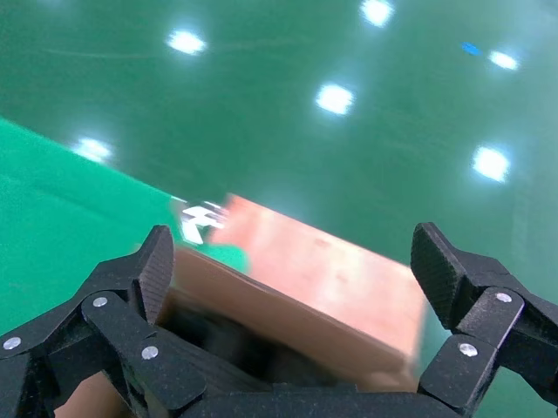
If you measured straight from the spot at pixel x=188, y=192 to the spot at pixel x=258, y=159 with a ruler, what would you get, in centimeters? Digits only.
12.1
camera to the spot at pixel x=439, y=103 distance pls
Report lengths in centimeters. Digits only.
69.2
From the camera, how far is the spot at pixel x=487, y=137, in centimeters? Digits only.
67.9
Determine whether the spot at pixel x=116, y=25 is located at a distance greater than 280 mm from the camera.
yes
